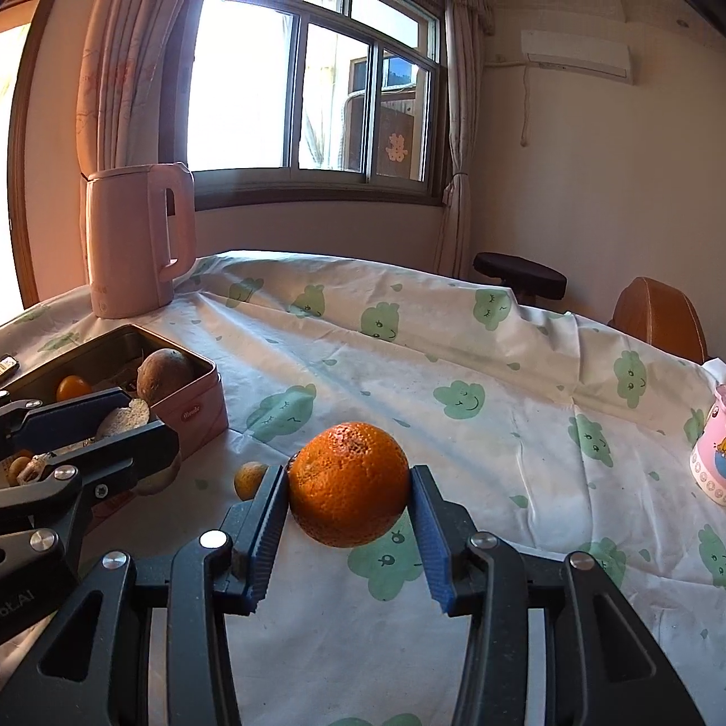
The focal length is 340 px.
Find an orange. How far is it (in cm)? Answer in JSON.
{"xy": [348, 479], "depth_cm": 10.2}
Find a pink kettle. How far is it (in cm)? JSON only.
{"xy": [134, 271], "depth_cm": 38.8}
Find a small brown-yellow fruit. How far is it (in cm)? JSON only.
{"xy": [249, 474], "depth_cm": 17.4}
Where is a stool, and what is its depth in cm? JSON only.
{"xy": [531, 281], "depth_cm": 164.5}
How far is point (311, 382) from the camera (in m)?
0.280
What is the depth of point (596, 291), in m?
1.768
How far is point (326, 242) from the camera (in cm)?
154.6
